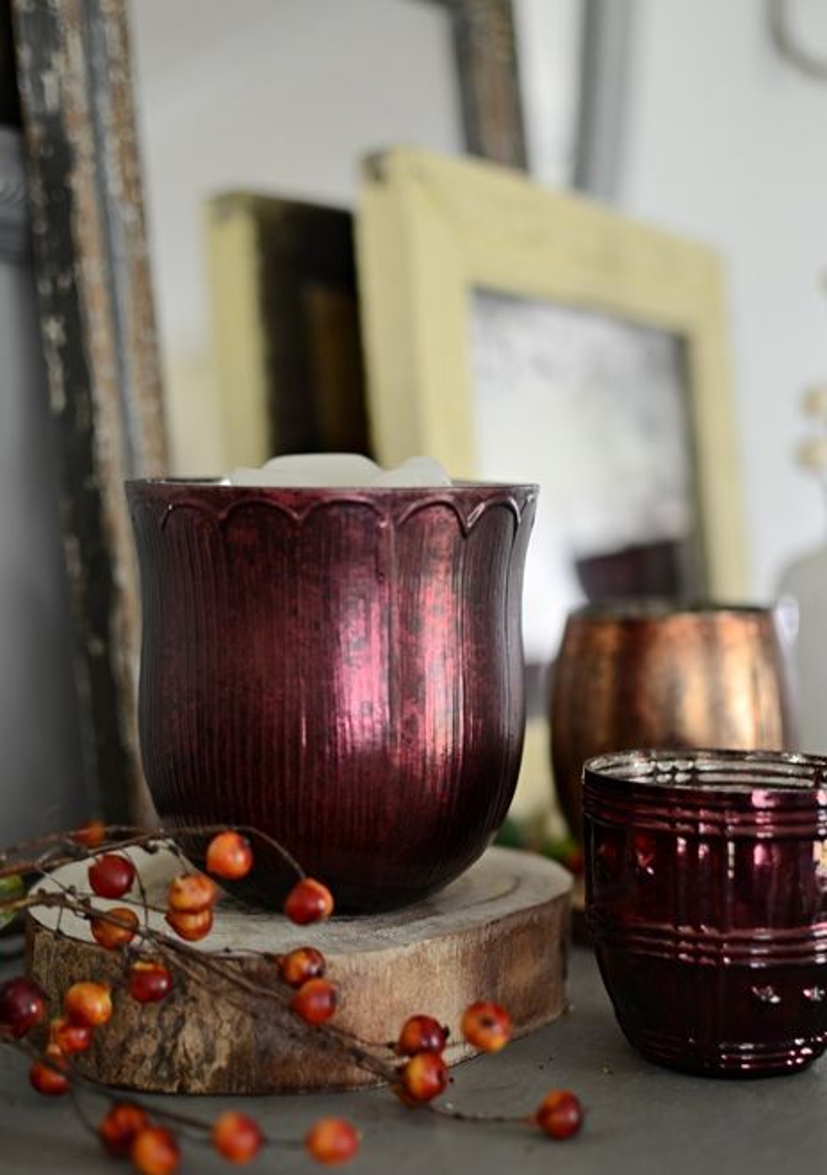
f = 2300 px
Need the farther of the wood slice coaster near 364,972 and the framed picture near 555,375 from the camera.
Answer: The framed picture
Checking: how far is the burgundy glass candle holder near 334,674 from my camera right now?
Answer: 21.1 inches
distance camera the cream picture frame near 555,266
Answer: 34.2 inches
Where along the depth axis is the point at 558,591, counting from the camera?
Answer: 34.0 inches
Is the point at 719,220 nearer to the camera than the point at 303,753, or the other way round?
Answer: The point at 303,753
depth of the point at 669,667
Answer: 26.1 inches
